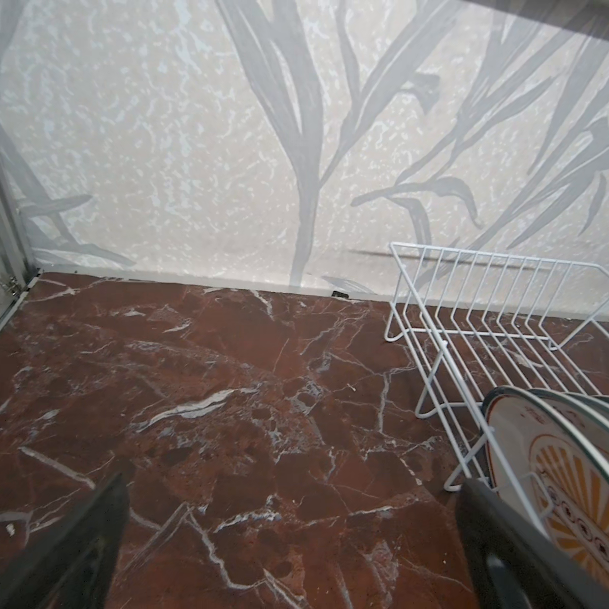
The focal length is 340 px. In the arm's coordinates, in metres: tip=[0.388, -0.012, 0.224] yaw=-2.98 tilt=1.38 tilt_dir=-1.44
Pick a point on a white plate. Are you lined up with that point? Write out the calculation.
White plate: pixel (599, 521)
Spot straight below the gripper: below the image
Error right in the image ≈ 0.198 m
Error up in the image ≈ 0.040 m
Image right, in the arm's axes = (cos(yaw), sin(yaw)) = (cos(-2.98), sin(-2.98)) = (-0.987, -0.161)
Image up, in the arm's axes = (-sin(yaw), cos(yaw)) = (0.161, -0.987)
Move = error right · image right + error up · image up = 0.198 · (-0.987, -0.161) + 0.040 · (0.161, -0.987) = (-0.189, -0.071) m
New position = tip + move = (0.388, -0.012) + (-0.189, -0.071) = (0.199, -0.083) m
Distance to move = √((-0.189)² + (-0.071)²) = 0.202 m
Lined up (within 0.02 m)? 0.202 ≥ 0.02, so no
